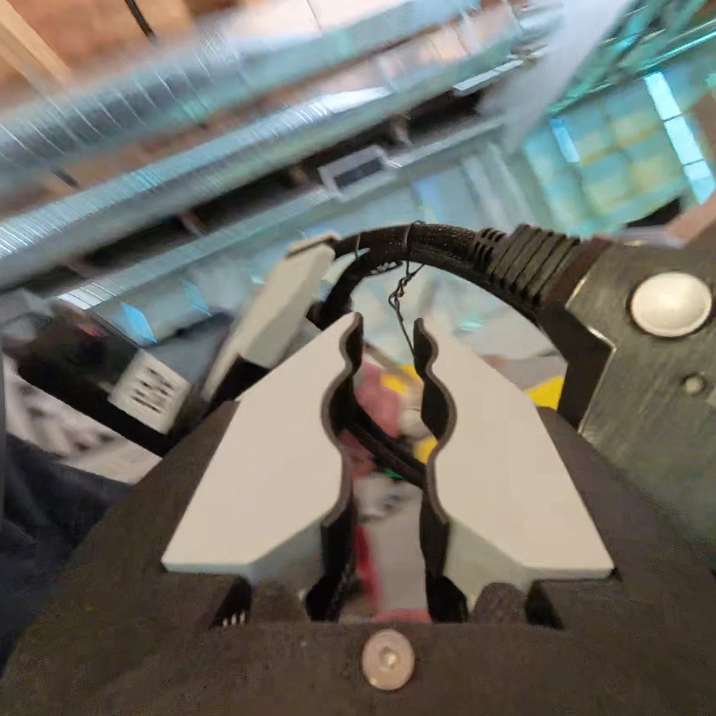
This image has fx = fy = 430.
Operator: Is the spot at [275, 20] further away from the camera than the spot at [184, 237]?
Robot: No
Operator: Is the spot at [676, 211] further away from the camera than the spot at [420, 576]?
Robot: Yes
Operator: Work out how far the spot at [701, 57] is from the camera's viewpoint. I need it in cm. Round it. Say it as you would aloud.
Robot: Four hundred seventy-five centimetres
